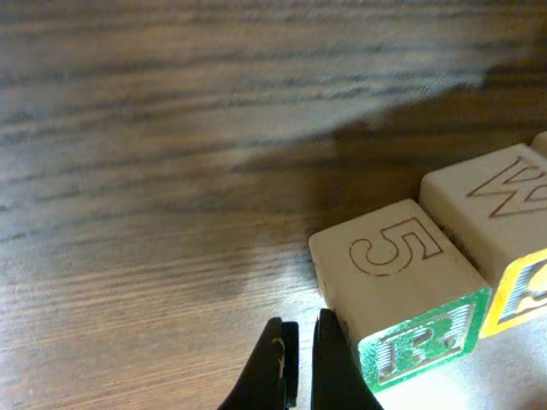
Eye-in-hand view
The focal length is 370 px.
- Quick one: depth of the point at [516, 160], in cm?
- 8.8 cm
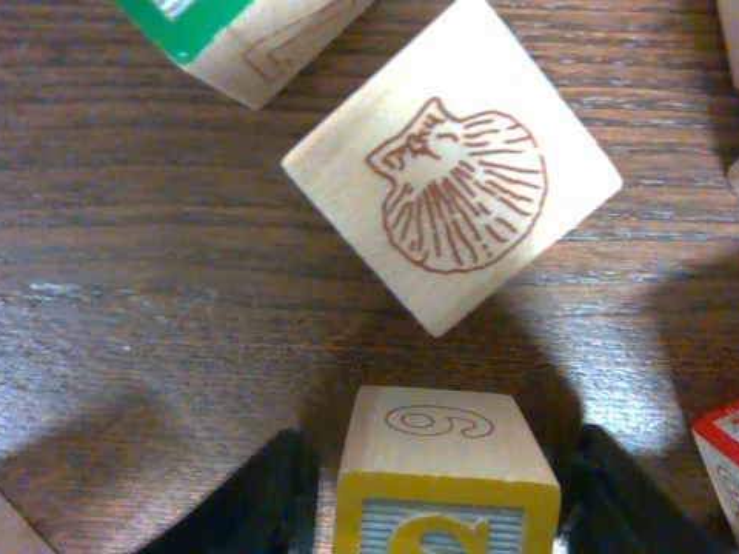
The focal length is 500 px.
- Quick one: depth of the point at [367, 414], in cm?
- 8.5 cm
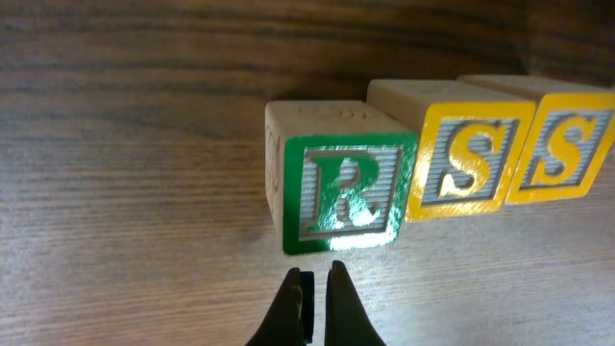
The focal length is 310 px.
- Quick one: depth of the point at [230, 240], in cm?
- 10.4 cm
